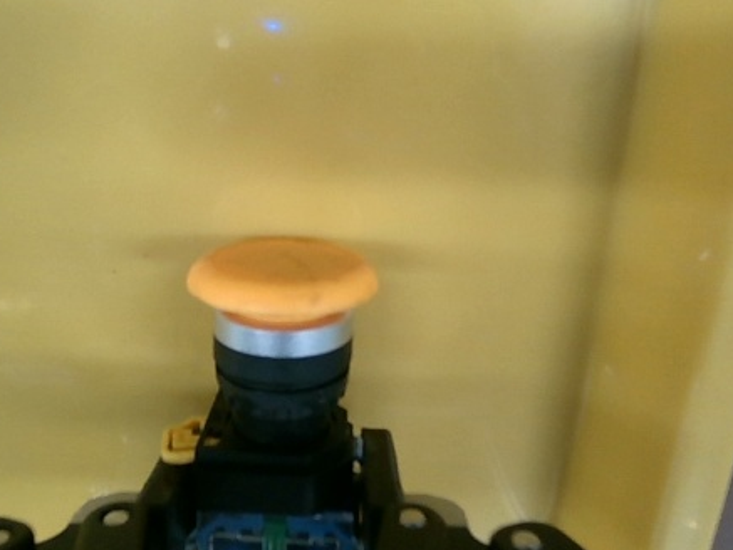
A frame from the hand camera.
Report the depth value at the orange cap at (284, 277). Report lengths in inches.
Depth: 5.1 inches.
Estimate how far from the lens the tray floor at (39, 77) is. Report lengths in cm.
Estimated at 13.1 centimetres.
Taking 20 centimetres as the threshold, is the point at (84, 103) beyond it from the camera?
no
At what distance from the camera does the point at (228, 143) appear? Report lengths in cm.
Around 14.1 centimetres.
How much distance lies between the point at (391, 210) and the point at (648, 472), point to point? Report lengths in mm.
Best guess: 89 millimetres.
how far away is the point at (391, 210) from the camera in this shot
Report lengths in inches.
Depth: 5.9 inches.
